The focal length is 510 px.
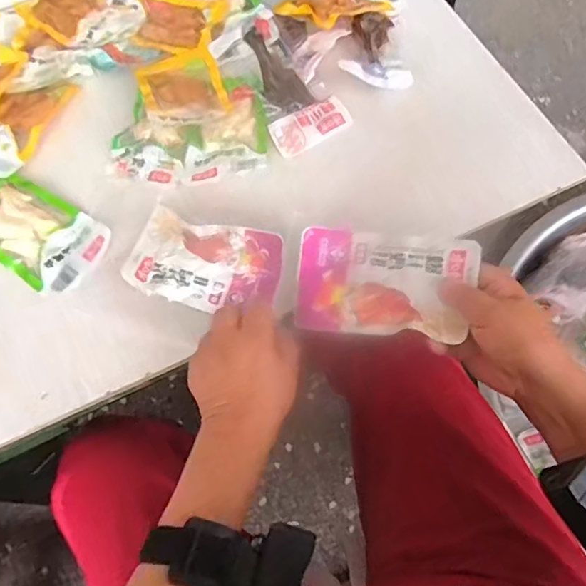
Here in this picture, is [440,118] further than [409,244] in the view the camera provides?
Yes

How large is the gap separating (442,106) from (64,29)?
41.5 centimetres

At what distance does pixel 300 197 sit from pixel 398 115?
14.0 cm

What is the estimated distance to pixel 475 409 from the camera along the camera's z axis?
435mm

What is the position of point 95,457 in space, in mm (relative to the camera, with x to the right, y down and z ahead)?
(-163, 136, 431)

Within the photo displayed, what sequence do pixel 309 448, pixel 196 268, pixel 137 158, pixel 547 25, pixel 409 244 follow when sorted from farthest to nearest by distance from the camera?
pixel 547 25, pixel 309 448, pixel 137 158, pixel 196 268, pixel 409 244

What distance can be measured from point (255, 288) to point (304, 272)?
0.156ft

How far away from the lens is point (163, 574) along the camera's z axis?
0.296m

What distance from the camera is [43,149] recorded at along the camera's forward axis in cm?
52.7

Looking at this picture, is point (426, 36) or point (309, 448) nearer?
point (426, 36)

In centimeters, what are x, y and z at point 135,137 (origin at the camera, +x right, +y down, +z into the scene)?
(-15.6, -15.5, 52.2)

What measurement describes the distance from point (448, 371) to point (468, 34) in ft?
1.226

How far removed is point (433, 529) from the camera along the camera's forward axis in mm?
405

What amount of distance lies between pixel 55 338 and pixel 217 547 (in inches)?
9.46

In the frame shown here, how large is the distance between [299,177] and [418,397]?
23.4cm

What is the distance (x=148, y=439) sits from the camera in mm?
449

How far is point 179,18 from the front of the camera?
0.581 m

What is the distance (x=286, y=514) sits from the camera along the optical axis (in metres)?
0.804

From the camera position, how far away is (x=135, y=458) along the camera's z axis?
1.428ft

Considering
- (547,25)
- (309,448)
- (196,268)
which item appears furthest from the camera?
(547,25)

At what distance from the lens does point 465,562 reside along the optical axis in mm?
388

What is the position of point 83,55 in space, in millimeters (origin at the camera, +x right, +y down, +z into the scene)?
(-217, -246, 550)

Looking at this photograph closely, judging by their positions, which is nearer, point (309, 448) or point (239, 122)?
point (239, 122)
